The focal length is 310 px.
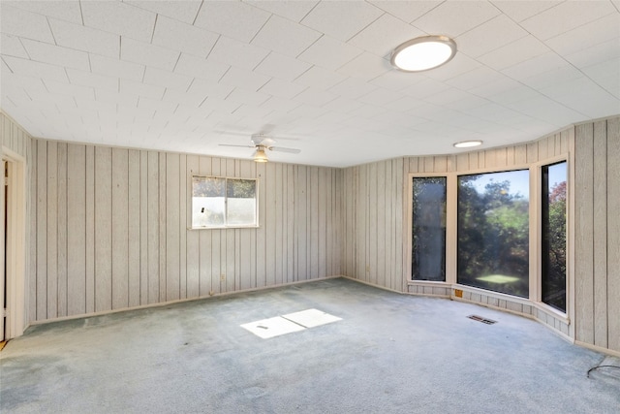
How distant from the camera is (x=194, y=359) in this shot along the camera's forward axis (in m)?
3.04

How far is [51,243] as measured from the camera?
4164 millimetres

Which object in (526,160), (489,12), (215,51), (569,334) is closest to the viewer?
(489,12)

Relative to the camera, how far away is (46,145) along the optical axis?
163 inches

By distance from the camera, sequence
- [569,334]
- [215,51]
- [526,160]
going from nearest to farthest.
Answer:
[215,51] < [569,334] < [526,160]

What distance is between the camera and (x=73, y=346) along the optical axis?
3352 mm

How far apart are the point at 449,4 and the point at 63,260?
17.0ft

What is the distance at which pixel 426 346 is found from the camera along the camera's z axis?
3.32m

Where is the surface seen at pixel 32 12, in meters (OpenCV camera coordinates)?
(-1.28, -0.90, 1.43)

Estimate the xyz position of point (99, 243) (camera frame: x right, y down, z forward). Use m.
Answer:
(-3.04, 0.53, 4.46)

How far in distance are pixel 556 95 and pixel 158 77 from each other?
10.1 feet

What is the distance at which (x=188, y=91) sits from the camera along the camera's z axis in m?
2.44

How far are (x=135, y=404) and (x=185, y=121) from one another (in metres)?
2.58

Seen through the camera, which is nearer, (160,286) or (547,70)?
(547,70)

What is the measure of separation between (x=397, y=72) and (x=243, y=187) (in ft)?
13.6

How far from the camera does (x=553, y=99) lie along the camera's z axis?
103 inches

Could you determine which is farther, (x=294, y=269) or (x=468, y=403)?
(x=294, y=269)

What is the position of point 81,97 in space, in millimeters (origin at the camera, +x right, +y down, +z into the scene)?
(-1896, -910, 2570)

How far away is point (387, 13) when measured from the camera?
1458 millimetres

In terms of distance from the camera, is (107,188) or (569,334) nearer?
(569,334)

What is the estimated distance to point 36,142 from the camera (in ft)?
13.3

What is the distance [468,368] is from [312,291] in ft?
10.4

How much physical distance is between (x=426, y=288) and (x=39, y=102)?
5.65 m
